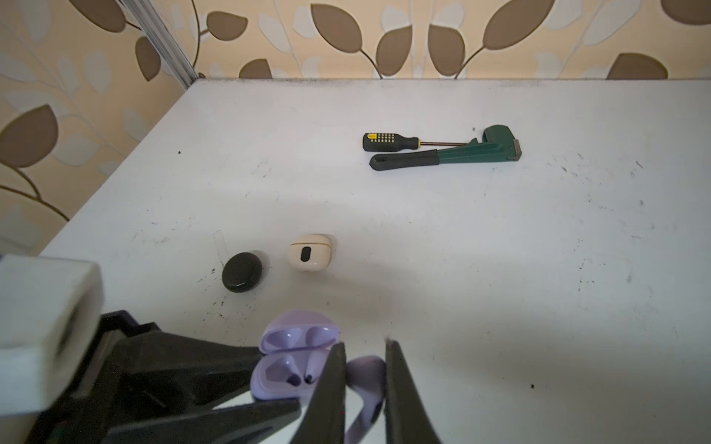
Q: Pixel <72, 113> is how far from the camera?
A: Maybe 47 centimeters.
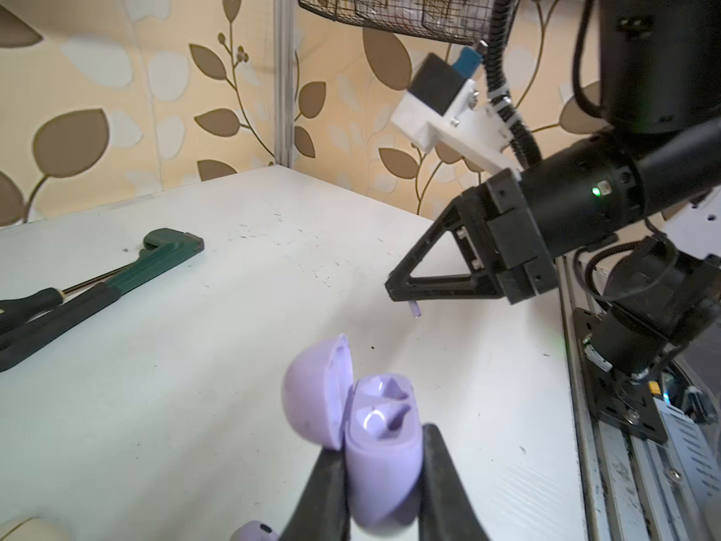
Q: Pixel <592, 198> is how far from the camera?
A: Maybe 15 centimeters.
